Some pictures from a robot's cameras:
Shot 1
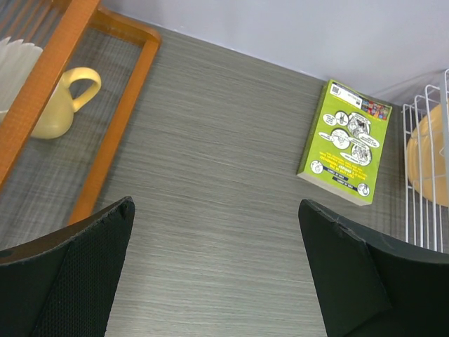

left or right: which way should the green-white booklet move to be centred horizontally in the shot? Left.
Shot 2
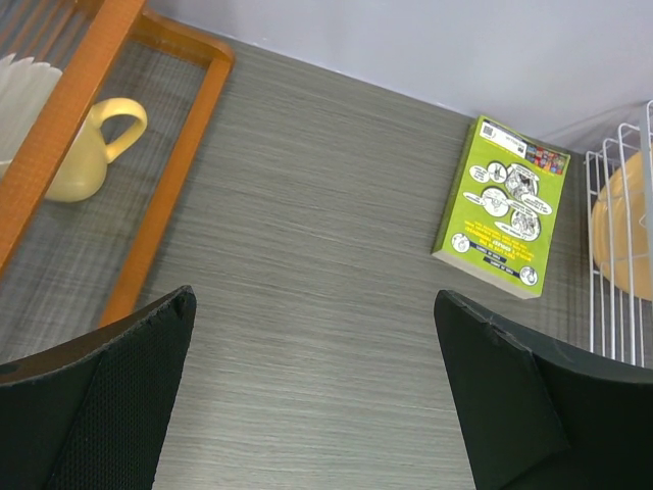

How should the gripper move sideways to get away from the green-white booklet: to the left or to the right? Left.
